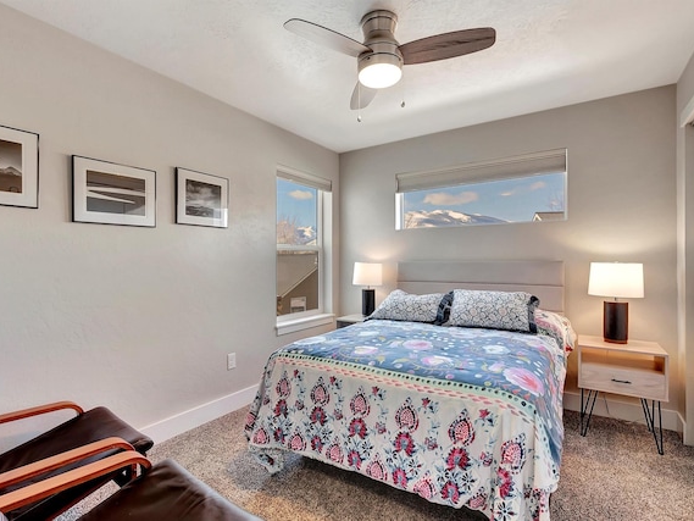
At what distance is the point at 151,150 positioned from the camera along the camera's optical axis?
95.1 inches

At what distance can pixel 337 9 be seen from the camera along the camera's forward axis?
183 cm

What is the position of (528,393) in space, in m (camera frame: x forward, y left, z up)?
(1.54, -0.76, -0.55)

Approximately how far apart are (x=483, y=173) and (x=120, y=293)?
125 inches

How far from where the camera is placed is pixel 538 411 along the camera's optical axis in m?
1.50

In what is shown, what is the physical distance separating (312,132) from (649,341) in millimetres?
3321

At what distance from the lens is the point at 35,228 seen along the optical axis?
6.15 feet

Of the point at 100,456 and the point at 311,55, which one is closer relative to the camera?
the point at 100,456

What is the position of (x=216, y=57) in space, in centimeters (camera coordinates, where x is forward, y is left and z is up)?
(226, 83, 128)

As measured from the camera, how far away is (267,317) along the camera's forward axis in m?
3.32

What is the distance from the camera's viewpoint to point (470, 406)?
1.55 metres

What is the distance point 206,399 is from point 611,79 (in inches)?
150

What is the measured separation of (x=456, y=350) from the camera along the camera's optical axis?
210 centimetres

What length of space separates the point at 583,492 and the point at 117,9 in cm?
347

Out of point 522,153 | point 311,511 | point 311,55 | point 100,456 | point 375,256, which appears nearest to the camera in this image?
point 100,456

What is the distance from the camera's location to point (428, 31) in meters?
2.03

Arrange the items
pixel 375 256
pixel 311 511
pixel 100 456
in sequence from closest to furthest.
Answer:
pixel 100 456 → pixel 311 511 → pixel 375 256

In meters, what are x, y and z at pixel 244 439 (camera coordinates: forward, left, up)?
(2.49, 0.71, -1.24)

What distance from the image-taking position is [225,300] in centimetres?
293

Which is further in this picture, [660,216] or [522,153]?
[522,153]

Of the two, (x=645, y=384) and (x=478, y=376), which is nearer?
(x=478, y=376)

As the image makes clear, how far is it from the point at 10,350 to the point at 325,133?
2955 mm

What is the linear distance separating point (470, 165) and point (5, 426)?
3.81 metres
